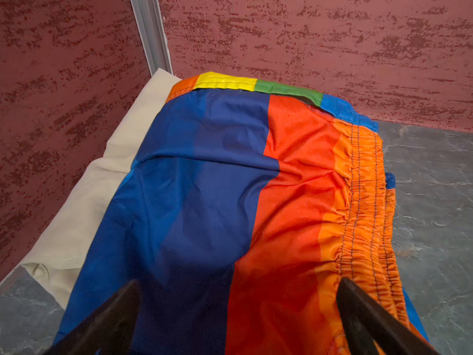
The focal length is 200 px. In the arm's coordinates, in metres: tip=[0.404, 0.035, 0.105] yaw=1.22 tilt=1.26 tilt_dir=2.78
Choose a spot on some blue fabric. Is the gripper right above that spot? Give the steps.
Blue fabric: pixel (173, 234)
Going straight down, the gripper lands at: (235, 320)
Error right in the image ≈ -0.049 m
Error up in the image ≈ 0.053 m
Image right, in the arm's axes = (cos(yaw), sin(yaw)) = (cos(1.22), sin(1.22)) = (0.344, 0.939)
Image up, in the arm's axes = (-sin(yaw), cos(yaw)) = (-0.939, 0.344)
Move = error right × image right + error up × image up = -0.049 × (0.344, 0.939) + 0.053 × (-0.939, 0.344) = (-0.067, -0.028) m
New position = tip + move = (0.404, 0.035) + (-0.067, -0.028) = (0.337, 0.007) m
Length of the move = √((-0.067)² + (-0.028)²) = 0.073 m
Lined up (within 0.02 m)? 0.073 ≥ 0.02, so no
